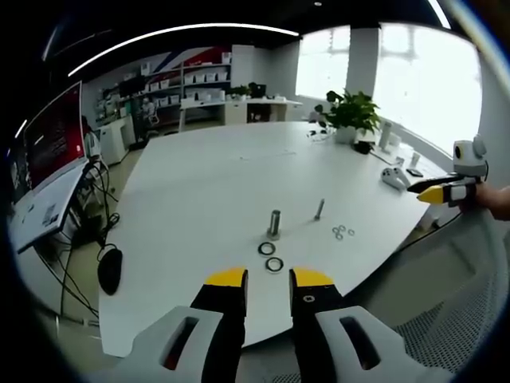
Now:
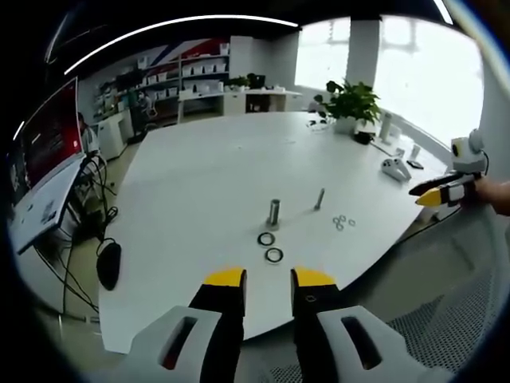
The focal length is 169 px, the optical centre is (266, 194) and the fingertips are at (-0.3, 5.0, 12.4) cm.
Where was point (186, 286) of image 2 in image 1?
[186, 292]
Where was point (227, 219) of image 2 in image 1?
[228, 228]
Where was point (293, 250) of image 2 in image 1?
[293, 259]
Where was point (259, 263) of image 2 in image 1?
[260, 272]
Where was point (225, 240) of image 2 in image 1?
[226, 249]
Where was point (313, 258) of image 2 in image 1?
[313, 265]
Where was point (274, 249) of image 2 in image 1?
[275, 259]
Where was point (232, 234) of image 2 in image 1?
[233, 244]
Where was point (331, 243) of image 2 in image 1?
[331, 253]
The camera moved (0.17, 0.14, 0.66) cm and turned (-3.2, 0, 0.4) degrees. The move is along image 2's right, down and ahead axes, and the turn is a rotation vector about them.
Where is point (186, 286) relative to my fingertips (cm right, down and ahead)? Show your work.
Match in image 1: (186, 292)
Lens distortion: too large to triangulate
Estimated depth ≈ 24.1 cm
Right of the camera ≈ -14.1 cm
Down from the camera ≈ 16.2 cm
From the fingertips = (right, down, depth) - fingertips = (-14.1, 16.2, 24.1) - (-0.3, 5.0, 12.4) = (-13.8, 11.2, 11.7) cm
Is that point where the fingertips would close? no
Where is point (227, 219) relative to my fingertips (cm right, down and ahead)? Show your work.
Match in image 1: (228, 228)
Lens distortion: small
With the camera's turn undone = (228, 228) rotated by (3.2, 0, -0.4) degrees = (229, 219)
Parallax in x = 229 - 227 = 2 px, too small to triangulate
Estimated depth ≈ 37.2 cm
Right of the camera ≈ -8.8 cm
Down from the camera ≈ 5.5 cm
From the fingertips = (right, down, depth) - fingertips = (-8.8, 5.5, 37.2) - (-0.3, 5.0, 12.4) = (-8.5, 0.5, 24.8) cm
Is that point where the fingertips would close? no
